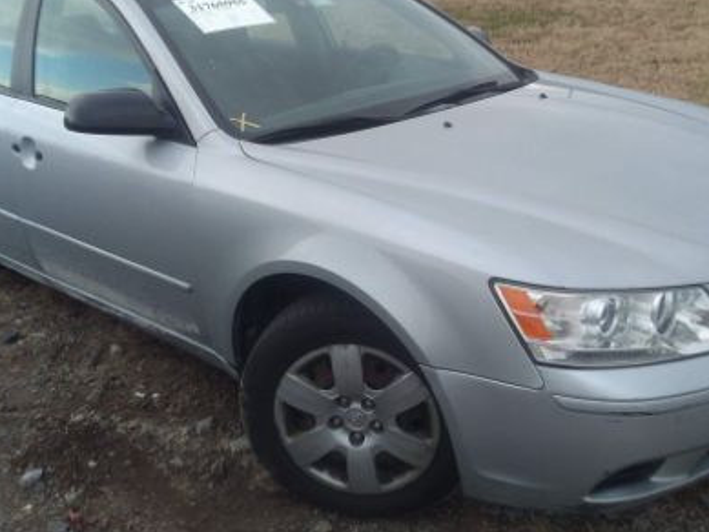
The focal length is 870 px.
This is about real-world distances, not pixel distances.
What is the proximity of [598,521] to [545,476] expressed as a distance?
20.1 inches

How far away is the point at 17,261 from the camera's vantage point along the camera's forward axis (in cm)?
377

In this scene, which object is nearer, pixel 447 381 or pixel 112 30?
pixel 447 381

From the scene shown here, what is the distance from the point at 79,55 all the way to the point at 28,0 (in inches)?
20.2

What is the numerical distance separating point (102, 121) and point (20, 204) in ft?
3.34

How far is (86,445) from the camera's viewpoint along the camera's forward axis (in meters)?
3.08

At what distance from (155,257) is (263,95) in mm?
645

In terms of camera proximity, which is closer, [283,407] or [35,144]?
[283,407]

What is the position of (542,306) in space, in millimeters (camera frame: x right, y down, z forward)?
(443, 97, 2051)

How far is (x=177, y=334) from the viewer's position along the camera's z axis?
9.88ft

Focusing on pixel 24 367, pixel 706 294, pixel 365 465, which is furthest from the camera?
pixel 24 367

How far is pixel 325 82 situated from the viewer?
302 cm

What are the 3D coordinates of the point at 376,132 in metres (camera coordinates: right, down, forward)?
(0.07, -0.42, 2.74)

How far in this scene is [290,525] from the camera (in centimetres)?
261

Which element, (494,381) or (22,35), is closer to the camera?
(494,381)

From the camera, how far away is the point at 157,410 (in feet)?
10.7

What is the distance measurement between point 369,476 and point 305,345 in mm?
416

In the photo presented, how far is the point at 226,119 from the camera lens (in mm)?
2730

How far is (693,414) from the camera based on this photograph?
6.65ft

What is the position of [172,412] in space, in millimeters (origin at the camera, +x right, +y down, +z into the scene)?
(-674, 542, 3235)

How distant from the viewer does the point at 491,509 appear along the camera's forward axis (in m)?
2.60

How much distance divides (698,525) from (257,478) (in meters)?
1.34

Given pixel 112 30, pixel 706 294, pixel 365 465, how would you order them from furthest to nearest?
pixel 112 30, pixel 365 465, pixel 706 294
